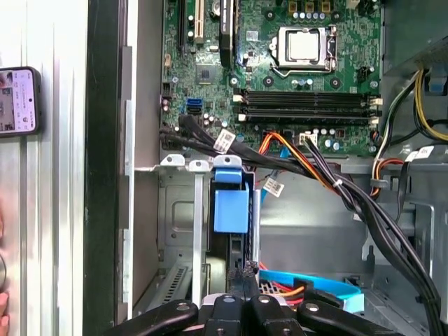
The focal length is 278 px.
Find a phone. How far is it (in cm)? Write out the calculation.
Location: (17, 98)
Endpoints: (20, 66), (20, 133)
Apparent span = 133 - 66 = 67 px
Physical span: about 7.9 cm
Distance = focal length * physical span / apparent span = 278 * 7.9 / 67 = 32.8 cm
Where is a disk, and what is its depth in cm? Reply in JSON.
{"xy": [231, 207], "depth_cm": 17.2}
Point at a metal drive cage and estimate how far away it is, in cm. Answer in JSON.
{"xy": [178, 232], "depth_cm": 32.8}
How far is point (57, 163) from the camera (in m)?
0.333
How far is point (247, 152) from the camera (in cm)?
24.5
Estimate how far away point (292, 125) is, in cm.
30.7
